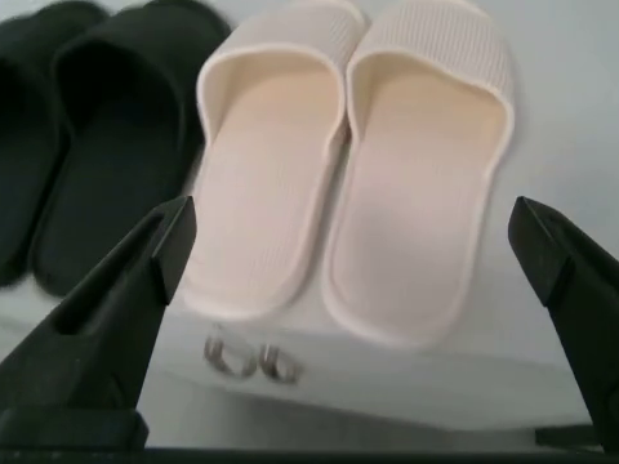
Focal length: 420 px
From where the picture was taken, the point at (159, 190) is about 11.1 in away.
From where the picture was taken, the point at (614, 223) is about 10.4 in away.
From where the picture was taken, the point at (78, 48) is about 11.3 in away.
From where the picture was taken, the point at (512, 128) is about 11.7 in away.
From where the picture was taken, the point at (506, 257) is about 10.2 in away.
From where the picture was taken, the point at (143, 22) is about 12.1 in away.
